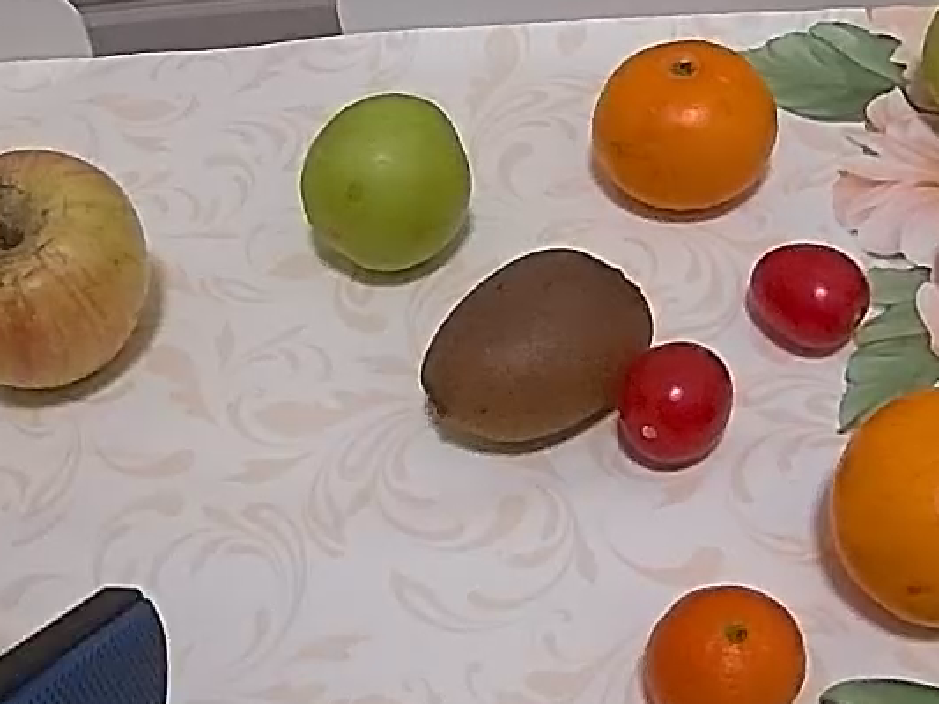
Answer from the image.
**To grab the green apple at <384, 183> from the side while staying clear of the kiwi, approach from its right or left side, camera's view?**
left

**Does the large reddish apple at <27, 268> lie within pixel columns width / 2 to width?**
no

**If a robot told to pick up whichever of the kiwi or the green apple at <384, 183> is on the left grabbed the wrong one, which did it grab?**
the kiwi

